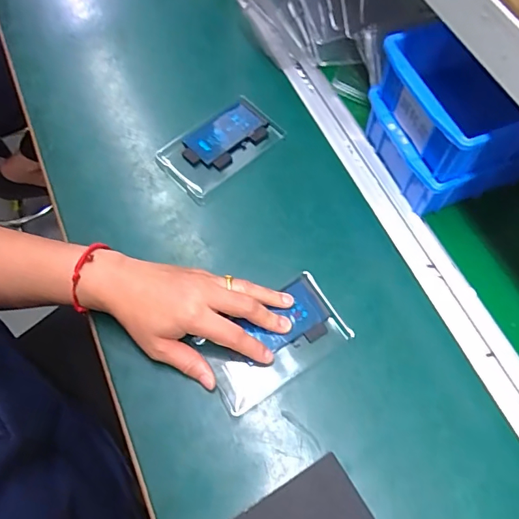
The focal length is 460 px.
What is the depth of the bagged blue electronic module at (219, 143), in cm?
51.0
